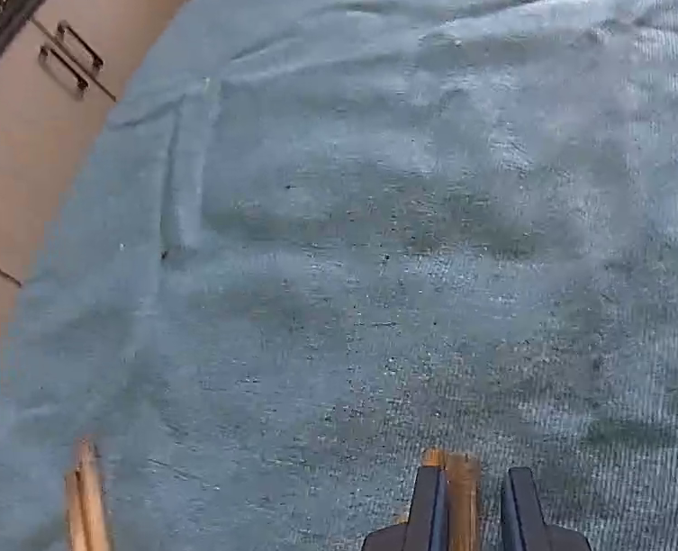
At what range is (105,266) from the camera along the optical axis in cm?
24.5

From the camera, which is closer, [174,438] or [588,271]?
[588,271]

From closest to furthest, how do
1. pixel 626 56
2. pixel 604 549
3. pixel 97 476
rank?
pixel 604 549 → pixel 626 56 → pixel 97 476

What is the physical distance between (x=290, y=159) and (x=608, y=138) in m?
0.12

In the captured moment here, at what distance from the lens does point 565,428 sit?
118mm

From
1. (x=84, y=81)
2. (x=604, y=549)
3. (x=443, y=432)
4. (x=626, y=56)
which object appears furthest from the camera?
(x=84, y=81)

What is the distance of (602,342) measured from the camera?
4.83 inches

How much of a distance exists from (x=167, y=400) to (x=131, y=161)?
151mm

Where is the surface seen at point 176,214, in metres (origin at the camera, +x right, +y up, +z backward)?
(-0.072, 0.027, -0.234)

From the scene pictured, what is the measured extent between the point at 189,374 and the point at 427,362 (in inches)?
3.42

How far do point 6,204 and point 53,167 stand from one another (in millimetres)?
115

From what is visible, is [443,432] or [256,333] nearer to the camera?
[443,432]

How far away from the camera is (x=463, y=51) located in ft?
0.65

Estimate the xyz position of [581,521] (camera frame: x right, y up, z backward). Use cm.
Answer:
(5.2, -5.5, -10.6)

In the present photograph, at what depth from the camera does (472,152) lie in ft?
0.56

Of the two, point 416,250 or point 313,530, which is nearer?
point 313,530

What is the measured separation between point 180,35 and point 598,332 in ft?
1.09

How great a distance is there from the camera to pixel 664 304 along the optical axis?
11.9 centimetres

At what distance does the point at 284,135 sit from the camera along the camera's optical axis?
22.3cm

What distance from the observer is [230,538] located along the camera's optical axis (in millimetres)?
148

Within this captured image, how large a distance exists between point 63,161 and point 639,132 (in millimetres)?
985

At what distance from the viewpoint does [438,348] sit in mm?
144

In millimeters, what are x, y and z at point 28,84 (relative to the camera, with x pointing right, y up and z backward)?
(-562, 341, -822)
